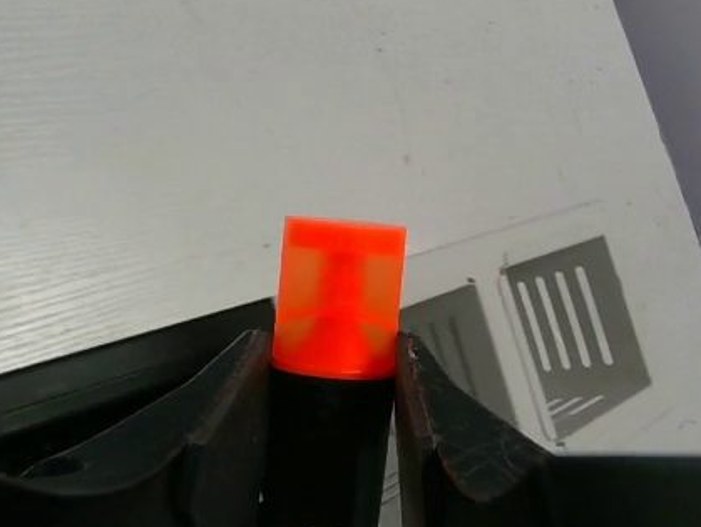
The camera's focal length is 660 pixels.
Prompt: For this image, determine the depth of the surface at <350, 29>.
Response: Around 0.431 m.

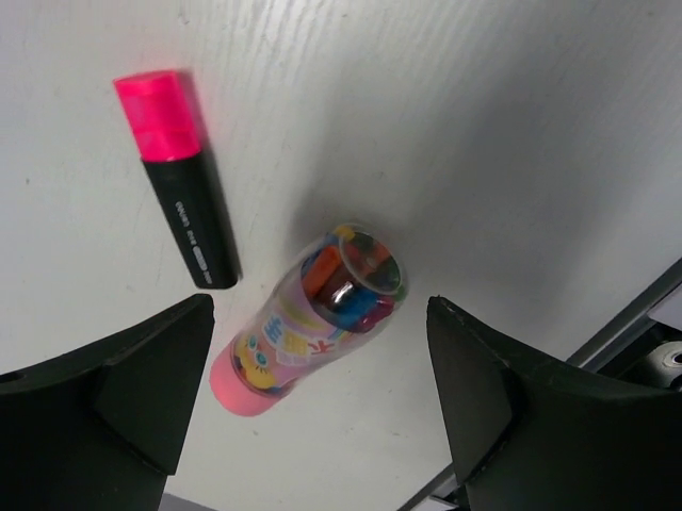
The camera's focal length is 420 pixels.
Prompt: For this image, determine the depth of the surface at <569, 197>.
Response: Around 0.169 m.

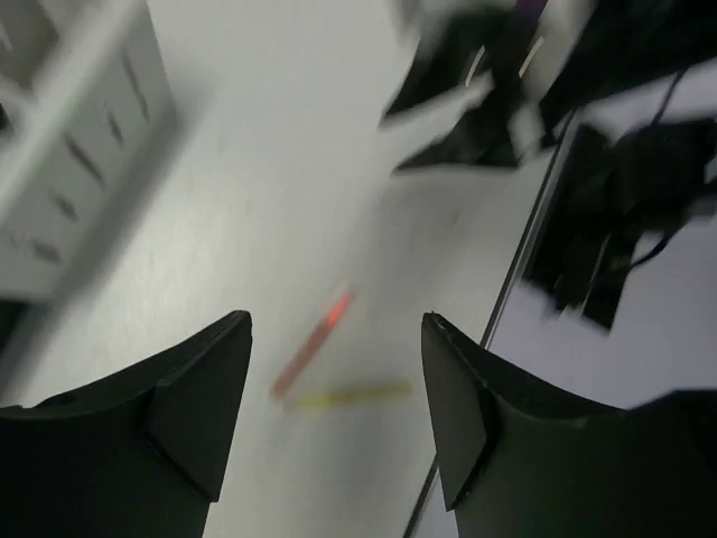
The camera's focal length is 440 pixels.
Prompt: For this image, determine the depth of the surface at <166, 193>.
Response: Around 0.352 m.

